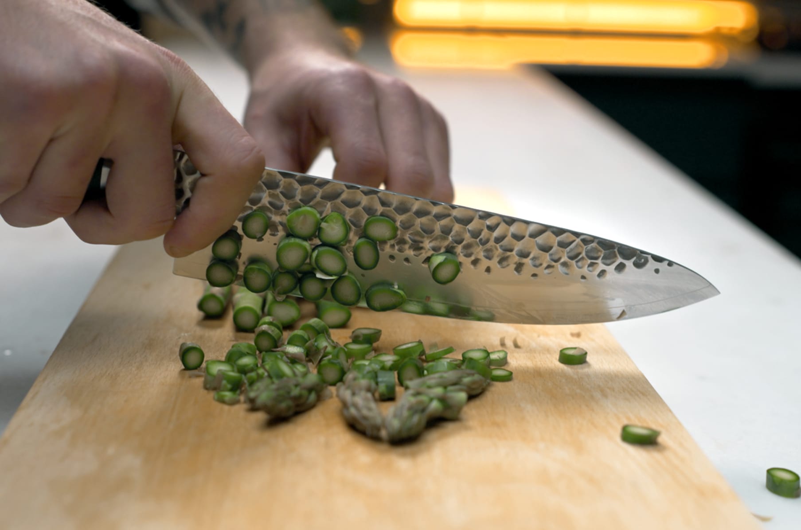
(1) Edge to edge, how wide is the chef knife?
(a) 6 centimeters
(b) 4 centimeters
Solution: b
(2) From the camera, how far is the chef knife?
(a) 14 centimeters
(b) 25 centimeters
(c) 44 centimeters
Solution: c
